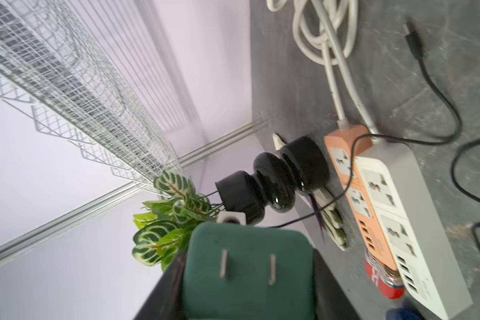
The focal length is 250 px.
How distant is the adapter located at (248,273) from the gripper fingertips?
Approximately 0.8 inches.
